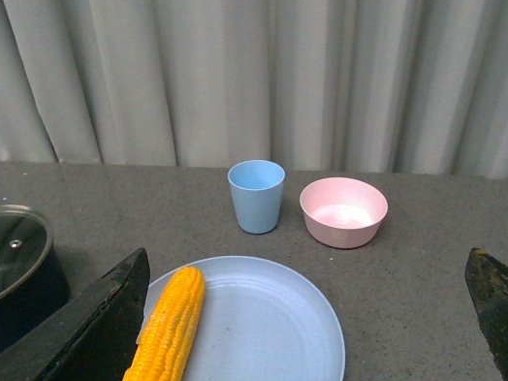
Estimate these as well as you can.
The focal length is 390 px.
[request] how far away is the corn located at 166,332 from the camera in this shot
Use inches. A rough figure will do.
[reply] About 14 inches.
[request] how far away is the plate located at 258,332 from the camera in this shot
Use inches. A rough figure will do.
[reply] About 16 inches.
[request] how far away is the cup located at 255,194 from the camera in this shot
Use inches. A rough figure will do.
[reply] About 19 inches.
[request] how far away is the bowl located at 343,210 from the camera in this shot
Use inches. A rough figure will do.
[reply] About 23 inches.
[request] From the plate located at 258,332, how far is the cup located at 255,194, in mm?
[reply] About 167 millimeters.
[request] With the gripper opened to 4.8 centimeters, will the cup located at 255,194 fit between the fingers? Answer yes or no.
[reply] No.
